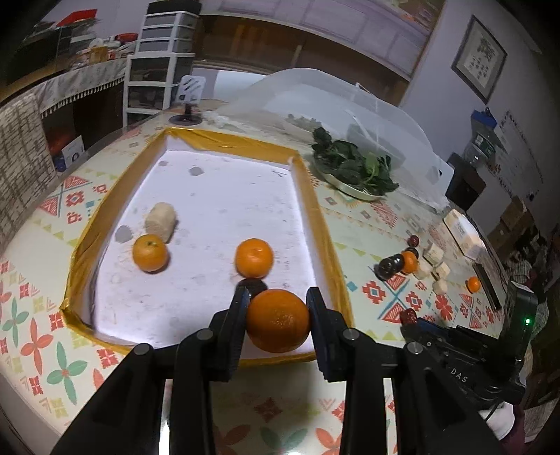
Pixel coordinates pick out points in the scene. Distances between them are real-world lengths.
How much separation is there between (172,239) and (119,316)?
0.314 ft

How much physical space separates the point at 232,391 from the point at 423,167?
0.661 m

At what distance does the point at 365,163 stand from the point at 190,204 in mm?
324

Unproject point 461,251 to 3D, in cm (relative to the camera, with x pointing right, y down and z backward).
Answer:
(50.6, 3.8, -43.4)

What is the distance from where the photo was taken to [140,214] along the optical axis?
0.681ft

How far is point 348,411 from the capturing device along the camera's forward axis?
1.76 inches

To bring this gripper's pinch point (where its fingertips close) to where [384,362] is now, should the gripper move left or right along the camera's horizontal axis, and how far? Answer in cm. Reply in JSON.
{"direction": "right", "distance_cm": 4.0}

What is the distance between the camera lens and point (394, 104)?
1.152 meters

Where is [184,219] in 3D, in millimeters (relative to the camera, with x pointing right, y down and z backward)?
(-104, -20, -223)

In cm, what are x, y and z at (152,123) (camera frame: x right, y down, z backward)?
(-28.1, -25.6, -37.3)

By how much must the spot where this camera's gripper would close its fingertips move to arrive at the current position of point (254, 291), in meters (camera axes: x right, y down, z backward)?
(-0.019, 0.009, -0.040)

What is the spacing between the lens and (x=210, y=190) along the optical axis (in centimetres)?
26.8

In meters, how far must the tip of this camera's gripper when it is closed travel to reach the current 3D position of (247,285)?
0.049

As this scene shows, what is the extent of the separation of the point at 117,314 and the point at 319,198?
31.4 cm

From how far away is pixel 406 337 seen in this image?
20.4 centimetres

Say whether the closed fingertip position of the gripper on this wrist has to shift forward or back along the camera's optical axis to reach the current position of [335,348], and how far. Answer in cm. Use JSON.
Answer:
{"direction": "back", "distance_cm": 5.9}

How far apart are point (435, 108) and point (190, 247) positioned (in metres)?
1.796

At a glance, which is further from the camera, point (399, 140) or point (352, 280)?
point (399, 140)

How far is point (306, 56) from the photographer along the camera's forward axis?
1069 mm

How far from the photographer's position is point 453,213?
18.55 inches

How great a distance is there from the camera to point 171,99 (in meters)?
1.034

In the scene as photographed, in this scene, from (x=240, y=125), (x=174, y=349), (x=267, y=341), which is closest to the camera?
(x=174, y=349)

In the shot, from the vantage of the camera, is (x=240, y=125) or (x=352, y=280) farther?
(x=240, y=125)

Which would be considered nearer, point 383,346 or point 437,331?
point 383,346

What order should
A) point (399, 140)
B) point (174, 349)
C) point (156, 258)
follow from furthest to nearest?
point (399, 140), point (156, 258), point (174, 349)

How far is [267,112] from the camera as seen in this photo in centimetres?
47.1

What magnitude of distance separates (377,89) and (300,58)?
0.587 m
